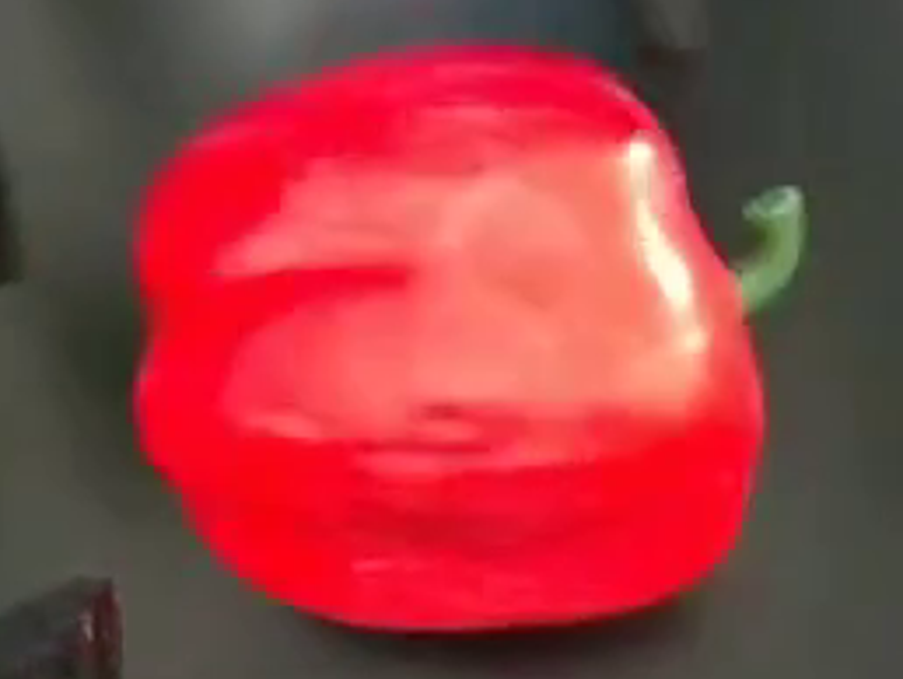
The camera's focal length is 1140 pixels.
Compared with the green stem at pixel (778,208), is the red bell pepper at pixel (449,400) farther from the camera or closer to it?
Options: farther | closer

closer

is the red bell pepper at pixel (449,400) too wide for a gripper opening of 7.3 inches?
Options: No | Yes

No

Considering only the image's vertical axis, to reach the green stem at pixel (778,208), which way does the red bell pepper at pixel (449,400) need to move?
Options: down | up

up

Where is the green stem at pixel (778,208) relative to the red bell pepper at pixel (449,400) in the image, left or right?
Options: left | right

right

